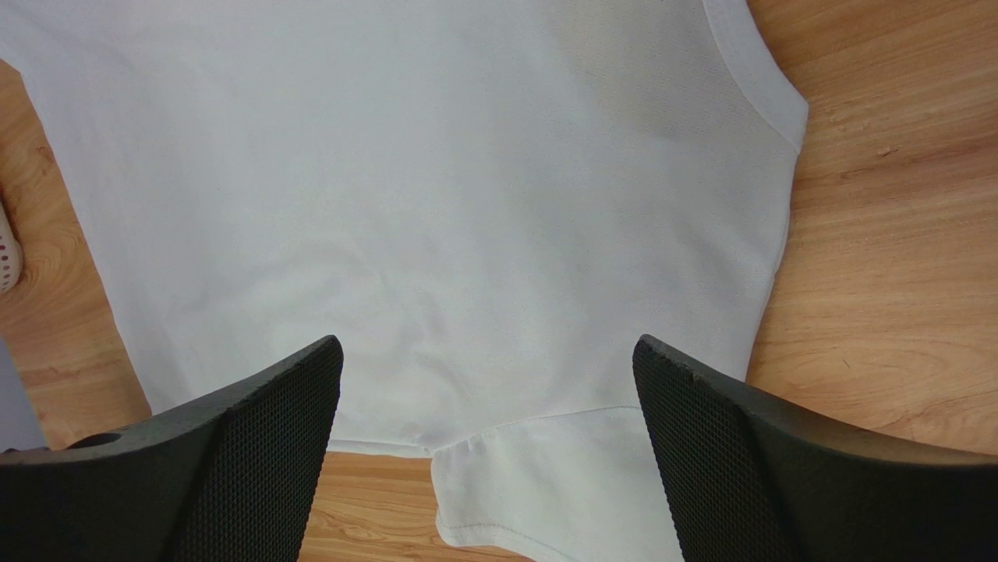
The white t-shirt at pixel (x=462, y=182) lies ahead of the gripper tips, along the gripper axis, by 13.3 centimeters.
Aligning the TCP with the white t-shirt requires a shift to the left.
